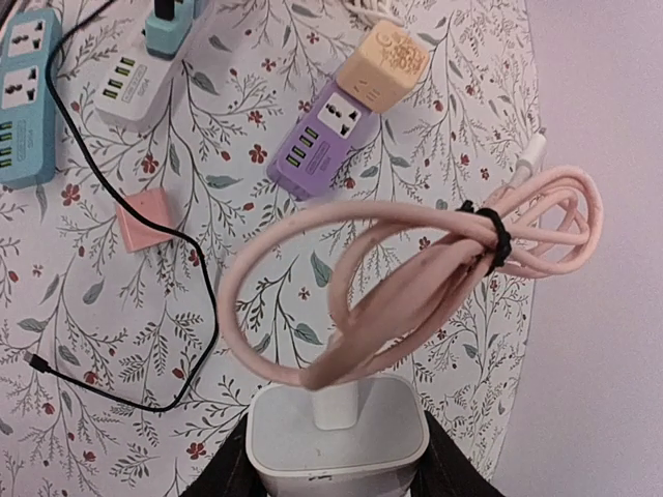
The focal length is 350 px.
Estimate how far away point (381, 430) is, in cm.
7.7
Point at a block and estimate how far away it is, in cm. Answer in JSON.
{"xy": [387, 64], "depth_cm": 25.5}
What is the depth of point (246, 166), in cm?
29.8
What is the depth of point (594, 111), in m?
0.402
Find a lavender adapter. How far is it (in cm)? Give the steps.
Position in the image: (305, 166)
Opposite edges: (296, 125), (342, 159)
Size in the image = sqrt((342 - 296)^2 + (159 - 125)^2) = 57 px
Real size ≈ 5.0 cm
Distance = focal length * real size / size in the image = 350 * 5.0 / 57 = 30.7 cm
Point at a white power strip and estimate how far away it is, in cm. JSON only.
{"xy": [130, 98], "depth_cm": 22.8}
